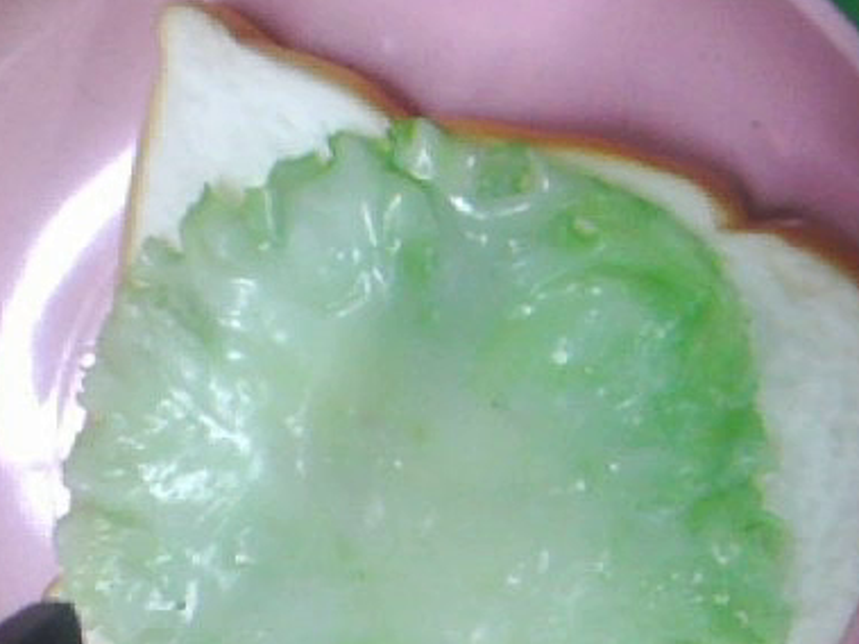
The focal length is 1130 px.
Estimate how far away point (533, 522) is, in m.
0.18
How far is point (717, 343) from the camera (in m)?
0.17
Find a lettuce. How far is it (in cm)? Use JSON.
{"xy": [427, 500], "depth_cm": 17.9}
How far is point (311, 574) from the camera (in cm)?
18.1
